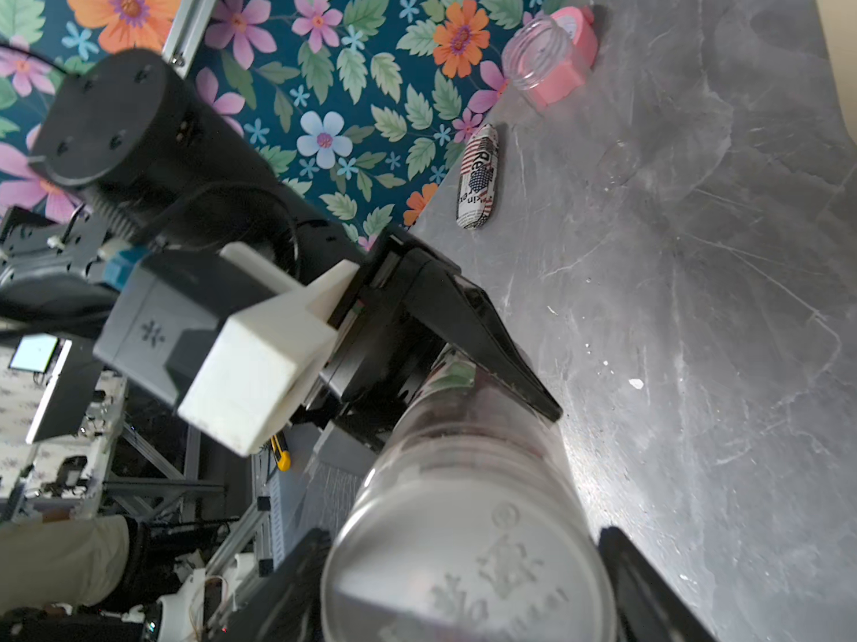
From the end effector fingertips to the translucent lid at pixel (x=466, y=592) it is 0.8 in.
